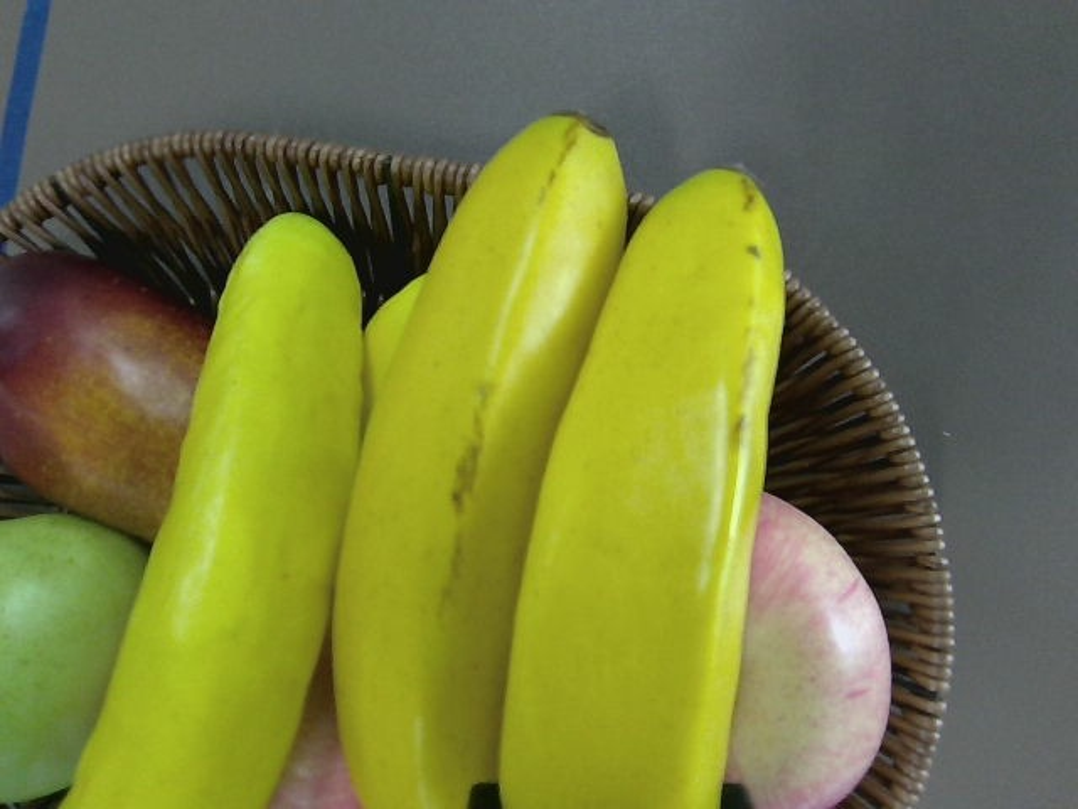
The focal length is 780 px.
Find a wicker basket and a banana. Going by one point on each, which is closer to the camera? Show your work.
Wicker basket: pixel (170, 206), depth ≈ 24.0 cm
Banana: pixel (634, 589), depth ≈ 12.2 cm
Comparison: 12.2 < 24.0
Closer to the camera: banana
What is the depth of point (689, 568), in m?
0.120
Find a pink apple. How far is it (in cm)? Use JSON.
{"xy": [814, 695], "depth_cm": 15.5}
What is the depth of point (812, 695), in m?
0.155
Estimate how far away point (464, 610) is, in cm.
14.7
